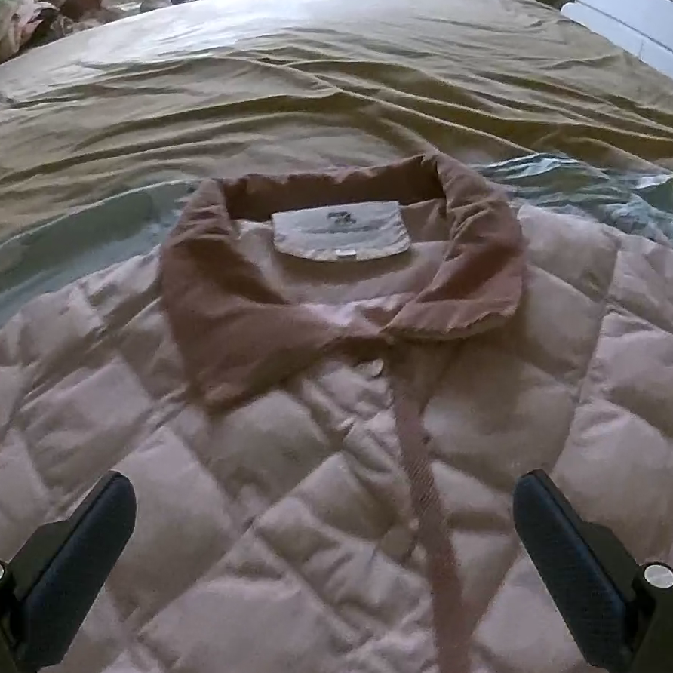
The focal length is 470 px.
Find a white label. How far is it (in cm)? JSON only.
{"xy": [342, 236], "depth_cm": 30.8}
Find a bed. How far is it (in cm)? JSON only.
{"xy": [324, 64], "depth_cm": 54.9}
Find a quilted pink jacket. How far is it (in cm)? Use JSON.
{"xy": [292, 548], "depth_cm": 18.3}
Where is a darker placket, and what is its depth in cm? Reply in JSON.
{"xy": [436, 533], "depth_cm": 18.2}
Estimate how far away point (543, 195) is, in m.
0.34
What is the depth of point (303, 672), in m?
0.15
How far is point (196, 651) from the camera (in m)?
0.16
